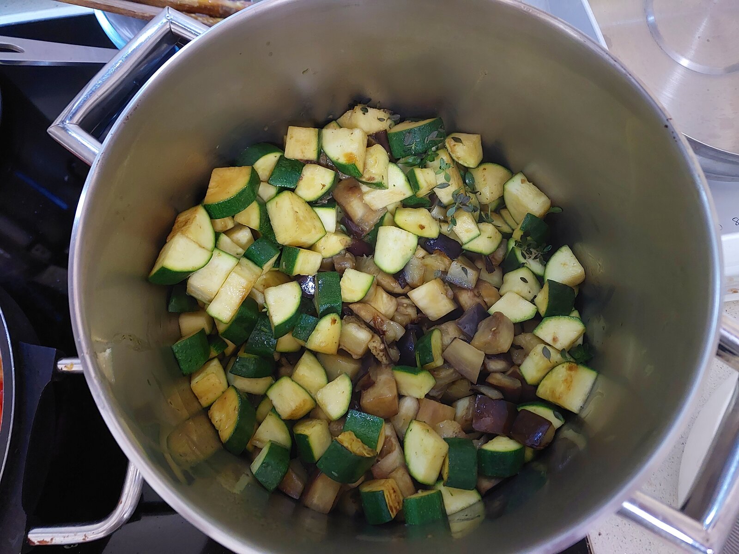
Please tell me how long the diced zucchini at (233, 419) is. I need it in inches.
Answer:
1.3in
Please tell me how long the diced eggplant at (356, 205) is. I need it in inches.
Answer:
1.2in
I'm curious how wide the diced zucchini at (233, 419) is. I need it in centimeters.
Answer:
2.1cm
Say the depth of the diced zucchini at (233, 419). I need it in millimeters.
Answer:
267mm
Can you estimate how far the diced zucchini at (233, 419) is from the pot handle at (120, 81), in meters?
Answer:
0.164m
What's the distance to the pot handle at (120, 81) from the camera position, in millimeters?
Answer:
249mm
